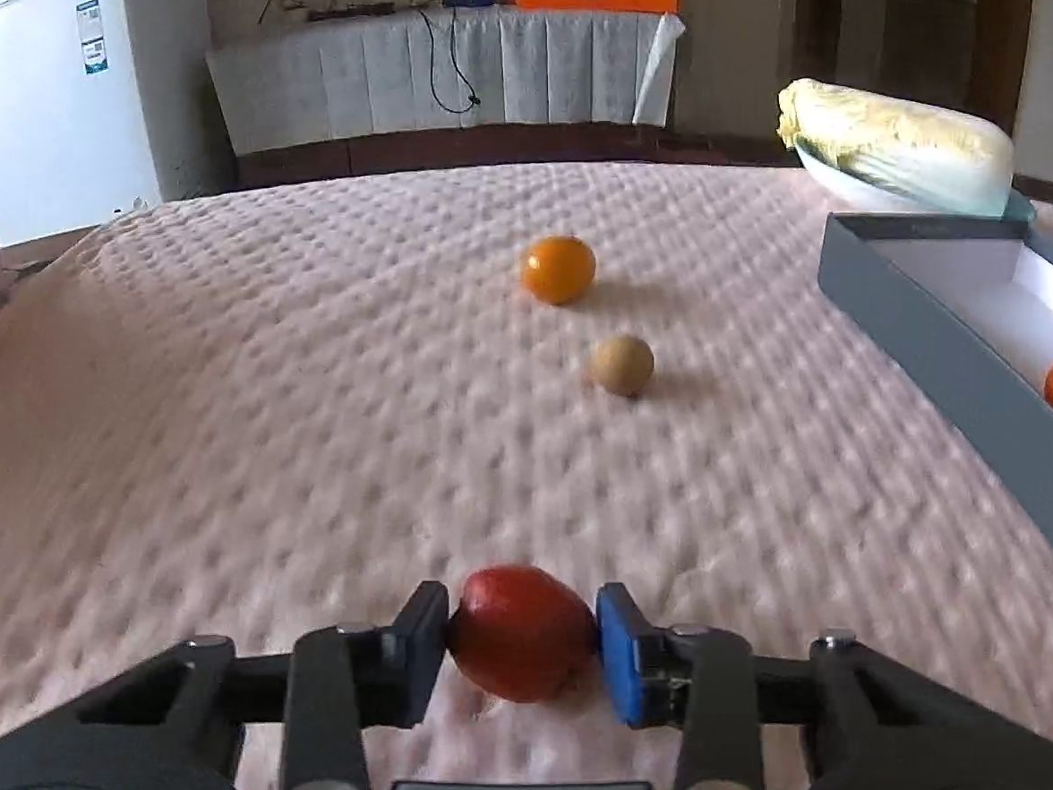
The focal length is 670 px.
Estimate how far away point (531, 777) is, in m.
0.146
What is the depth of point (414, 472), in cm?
22.9
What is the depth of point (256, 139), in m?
1.586
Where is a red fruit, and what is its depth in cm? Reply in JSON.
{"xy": [522, 631], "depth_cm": 14.2}
